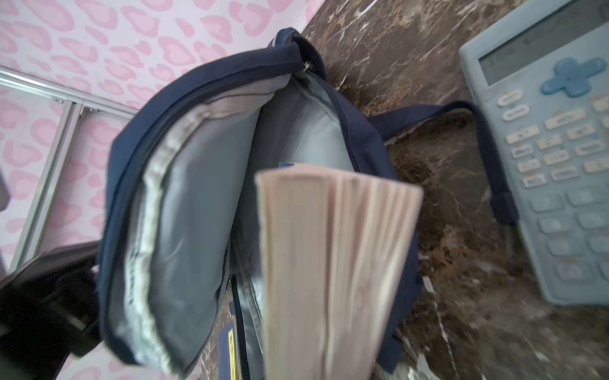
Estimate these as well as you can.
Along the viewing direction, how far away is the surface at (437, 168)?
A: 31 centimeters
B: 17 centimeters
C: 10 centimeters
B
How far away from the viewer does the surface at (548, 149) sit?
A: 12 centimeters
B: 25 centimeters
A
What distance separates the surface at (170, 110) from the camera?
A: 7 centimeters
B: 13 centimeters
B
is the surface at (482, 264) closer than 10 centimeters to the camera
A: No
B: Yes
A
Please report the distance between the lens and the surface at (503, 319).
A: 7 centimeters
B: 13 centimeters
B
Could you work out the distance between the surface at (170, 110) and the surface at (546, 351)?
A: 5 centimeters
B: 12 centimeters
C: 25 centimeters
C
